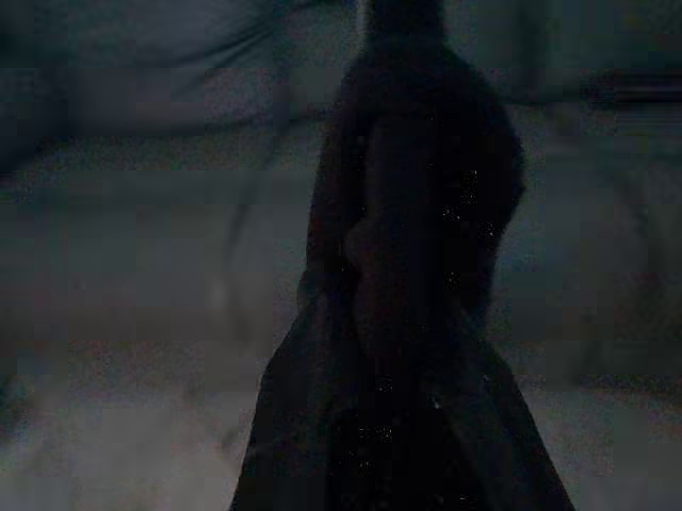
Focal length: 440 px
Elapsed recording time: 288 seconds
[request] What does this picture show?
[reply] A dark gripper reaches into the middle of a poorly lit view, with blurry greyish surfaces that look like soft fabric behind it.
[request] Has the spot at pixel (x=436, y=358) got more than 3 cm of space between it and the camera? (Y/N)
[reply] Y
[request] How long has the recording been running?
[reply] The recording has been running for 288 seconds.
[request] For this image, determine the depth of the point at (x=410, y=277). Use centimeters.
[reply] Somewhere near 6 cm.
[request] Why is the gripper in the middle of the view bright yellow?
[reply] The gripper isn't bright yellow; it looks black.
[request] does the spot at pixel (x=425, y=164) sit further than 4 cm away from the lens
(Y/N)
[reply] Y
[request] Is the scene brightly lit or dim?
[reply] Very dim
